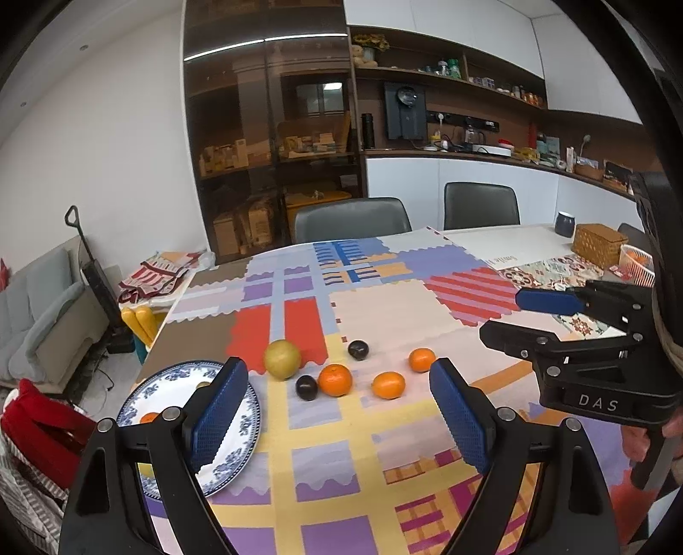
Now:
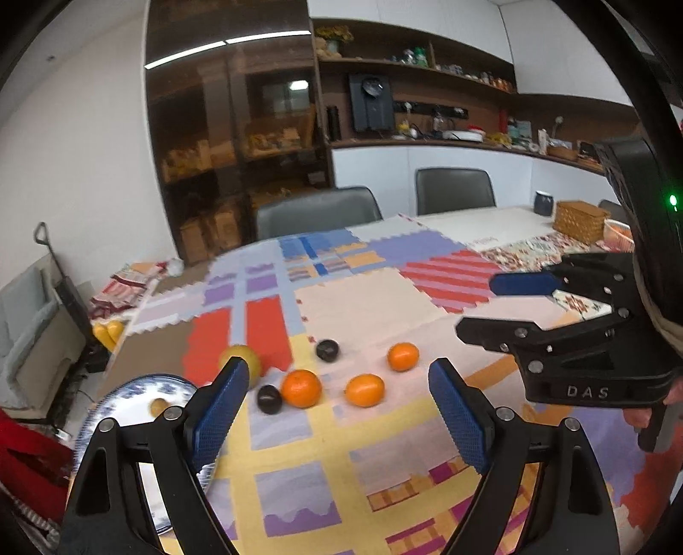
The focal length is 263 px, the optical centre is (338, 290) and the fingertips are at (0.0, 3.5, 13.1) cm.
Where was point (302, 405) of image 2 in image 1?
[335, 394]
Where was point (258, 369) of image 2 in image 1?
[297, 362]
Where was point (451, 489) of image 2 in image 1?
[451, 472]
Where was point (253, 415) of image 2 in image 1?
[292, 400]
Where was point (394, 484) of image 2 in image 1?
[406, 463]
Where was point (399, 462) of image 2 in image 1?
[412, 446]
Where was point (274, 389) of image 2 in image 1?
[311, 379]
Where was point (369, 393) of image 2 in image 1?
[392, 388]
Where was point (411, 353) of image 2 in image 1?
[429, 357]
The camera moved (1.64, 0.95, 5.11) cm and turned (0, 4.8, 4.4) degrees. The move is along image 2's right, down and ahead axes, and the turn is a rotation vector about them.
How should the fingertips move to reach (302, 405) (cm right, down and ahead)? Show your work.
In image 1: (335, 394)
Lens distortion: too large to triangulate
Depth ~ 23.4 cm
Right of the camera ~ -3.4 cm
Down from the camera ~ 11.1 cm
From the fingertips = (right, down, depth) - fingertips = (-3.4, 11.1, 23.4) - (0.0, 3.5, 13.1) = (-3.4, 7.6, 10.3) cm
Is that point where the fingertips would close? no
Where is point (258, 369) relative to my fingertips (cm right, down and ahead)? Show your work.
In image 1: (297, 362)
Lens distortion: too large to triangulate
Depth ~ 26.5 cm
Right of the camera ~ -8.7 cm
Down from the camera ~ 8.6 cm
From the fingertips = (right, down, depth) - fingertips = (-8.7, 8.6, 26.5) - (0.0, 3.5, 13.1) = (-8.7, 5.1, 13.4) cm
Is that point where the fingertips would close? no
